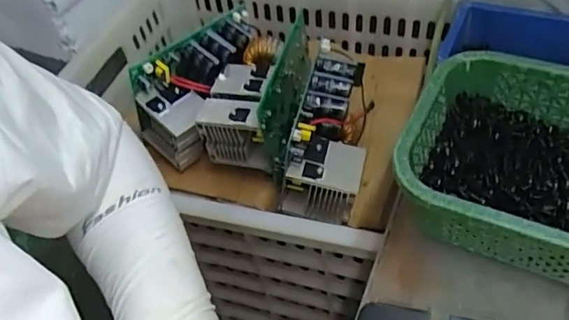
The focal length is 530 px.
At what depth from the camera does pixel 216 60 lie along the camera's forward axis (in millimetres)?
581

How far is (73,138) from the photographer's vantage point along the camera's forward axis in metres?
0.323

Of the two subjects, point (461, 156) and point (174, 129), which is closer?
point (461, 156)

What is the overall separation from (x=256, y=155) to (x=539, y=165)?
10.70 inches

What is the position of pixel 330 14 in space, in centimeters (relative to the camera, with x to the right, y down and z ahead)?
(7.2, -22.8, 82.8)

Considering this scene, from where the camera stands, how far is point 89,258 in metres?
0.357

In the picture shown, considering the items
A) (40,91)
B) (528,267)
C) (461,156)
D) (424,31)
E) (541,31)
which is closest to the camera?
(40,91)

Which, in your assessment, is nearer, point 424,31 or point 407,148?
point 407,148

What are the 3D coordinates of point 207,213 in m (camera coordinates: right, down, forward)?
(-0.079, 0.055, 0.540)

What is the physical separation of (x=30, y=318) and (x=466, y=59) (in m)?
0.344

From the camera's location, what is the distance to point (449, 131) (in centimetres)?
41.9

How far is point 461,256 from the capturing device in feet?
1.244

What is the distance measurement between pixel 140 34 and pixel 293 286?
0.473 meters

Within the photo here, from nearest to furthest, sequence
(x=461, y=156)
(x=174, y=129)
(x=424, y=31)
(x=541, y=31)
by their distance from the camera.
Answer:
(x=461, y=156), (x=541, y=31), (x=174, y=129), (x=424, y=31)

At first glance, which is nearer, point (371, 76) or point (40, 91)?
point (40, 91)

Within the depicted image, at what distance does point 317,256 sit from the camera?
0.567 metres

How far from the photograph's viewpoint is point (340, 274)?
0.565 m

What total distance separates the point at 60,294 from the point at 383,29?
686 millimetres

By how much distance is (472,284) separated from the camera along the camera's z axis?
0.371 meters

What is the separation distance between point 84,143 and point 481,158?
28.7 centimetres

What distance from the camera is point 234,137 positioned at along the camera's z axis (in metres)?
0.528

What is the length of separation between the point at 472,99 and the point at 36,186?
327 millimetres

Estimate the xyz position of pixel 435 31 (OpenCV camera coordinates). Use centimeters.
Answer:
(22.6, -19.2, 79.1)
